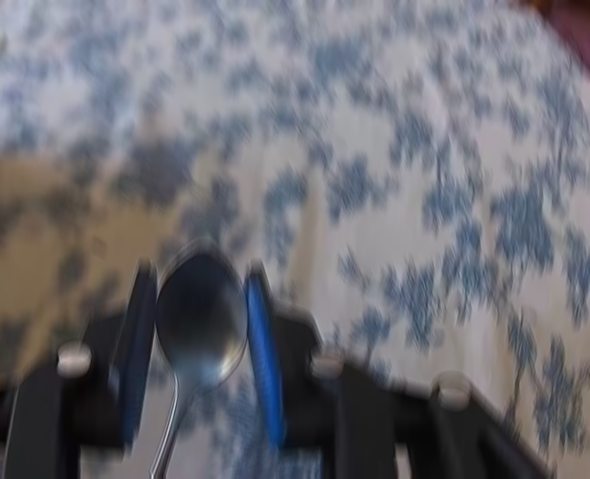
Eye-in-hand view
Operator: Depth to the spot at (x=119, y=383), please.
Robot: 7.5 cm.
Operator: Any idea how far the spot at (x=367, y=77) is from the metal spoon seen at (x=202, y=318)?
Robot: 27.6 cm.
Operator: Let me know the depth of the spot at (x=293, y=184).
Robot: 24.2 cm.
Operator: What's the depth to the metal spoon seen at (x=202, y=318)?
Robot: 11.1 cm.
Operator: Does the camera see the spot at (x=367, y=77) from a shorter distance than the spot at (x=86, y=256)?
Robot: No.
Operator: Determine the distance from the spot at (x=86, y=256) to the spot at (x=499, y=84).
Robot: 36.8 cm.
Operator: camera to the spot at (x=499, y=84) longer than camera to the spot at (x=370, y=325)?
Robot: Yes.
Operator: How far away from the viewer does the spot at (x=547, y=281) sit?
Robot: 21.3 cm.
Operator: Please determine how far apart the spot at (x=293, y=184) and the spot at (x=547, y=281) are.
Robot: 16.3 cm.
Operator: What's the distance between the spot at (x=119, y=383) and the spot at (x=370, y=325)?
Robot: 13.5 cm.
